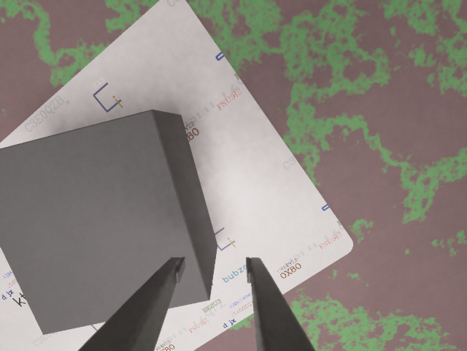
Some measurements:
To center the box at <103, 218> on the tool axis, the gripper moves 72 millimeters to the left and 13 millimeters up.
Relative to the end effector, the point at <187, 303> falls on the left.
The TCP, moving up or down in the tool frame to center on the point at <187, 303>, needs to go 48 millimeters down.
Straight-line range from the fingertips to the point at <411, 343>: 283 millimeters.
Along the camera's viewing axis, the box at <103, 218> is 148 millimeters out.
Along the camera's viewing axis, the point at <187, 303> is 160 millimeters out.
The separation between the fingertips and the point at <375, 247> measures 191 millimeters.
